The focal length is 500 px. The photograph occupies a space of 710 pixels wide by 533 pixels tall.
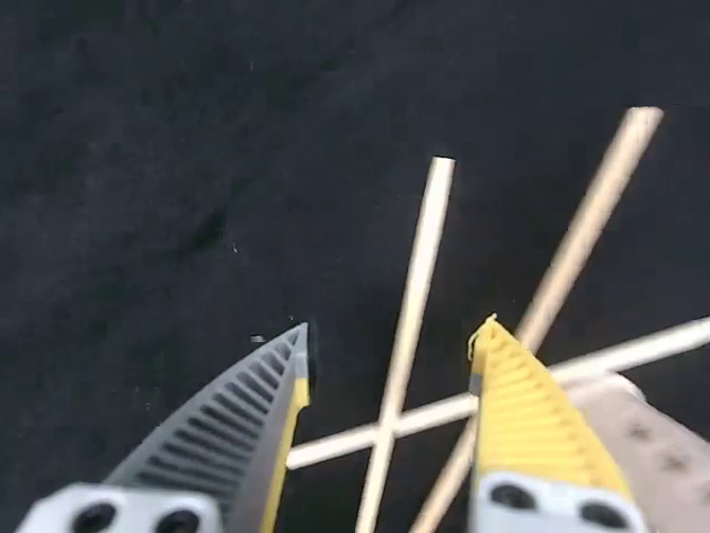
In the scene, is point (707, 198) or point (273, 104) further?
point (707, 198)

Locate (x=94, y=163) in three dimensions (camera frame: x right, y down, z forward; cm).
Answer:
(-7.5, -2.9, 15.4)

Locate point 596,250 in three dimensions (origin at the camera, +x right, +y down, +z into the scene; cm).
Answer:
(9.8, -0.4, 19.7)

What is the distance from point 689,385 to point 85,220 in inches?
9.82

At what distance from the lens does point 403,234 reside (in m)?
0.178

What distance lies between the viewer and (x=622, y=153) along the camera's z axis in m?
0.190

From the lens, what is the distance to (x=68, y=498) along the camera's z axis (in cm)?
7.1

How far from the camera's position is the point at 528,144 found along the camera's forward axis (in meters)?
0.181

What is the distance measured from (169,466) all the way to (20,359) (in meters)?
0.109

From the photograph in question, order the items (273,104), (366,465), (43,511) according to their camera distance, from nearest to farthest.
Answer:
(43,511) → (273,104) → (366,465)

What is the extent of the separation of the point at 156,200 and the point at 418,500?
0.155 metres

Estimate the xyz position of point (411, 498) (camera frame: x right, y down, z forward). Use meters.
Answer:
(0.028, 0.096, 0.206)

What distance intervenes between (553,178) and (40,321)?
0.596 ft

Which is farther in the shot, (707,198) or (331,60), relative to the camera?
(707,198)

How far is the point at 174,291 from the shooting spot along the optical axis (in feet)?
0.545

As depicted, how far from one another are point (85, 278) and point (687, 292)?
0.230m

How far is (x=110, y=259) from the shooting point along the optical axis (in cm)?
16.0

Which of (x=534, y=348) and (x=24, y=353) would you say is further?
(x=534, y=348)

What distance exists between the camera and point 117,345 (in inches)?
6.56

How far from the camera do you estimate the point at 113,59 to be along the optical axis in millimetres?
149

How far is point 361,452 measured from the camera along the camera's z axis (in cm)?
19.5

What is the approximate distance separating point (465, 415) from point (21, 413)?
0.158 meters

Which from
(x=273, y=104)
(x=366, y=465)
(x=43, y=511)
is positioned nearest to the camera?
(x=43, y=511)
